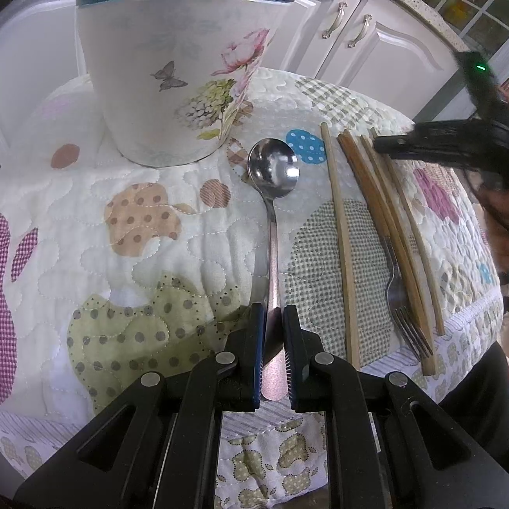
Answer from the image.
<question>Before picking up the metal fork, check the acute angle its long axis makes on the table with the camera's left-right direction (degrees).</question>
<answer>71 deg</answer>
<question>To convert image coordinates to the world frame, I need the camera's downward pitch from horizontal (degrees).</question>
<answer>63 deg</answer>
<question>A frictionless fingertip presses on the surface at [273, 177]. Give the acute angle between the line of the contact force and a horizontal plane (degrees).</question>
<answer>68 deg</answer>
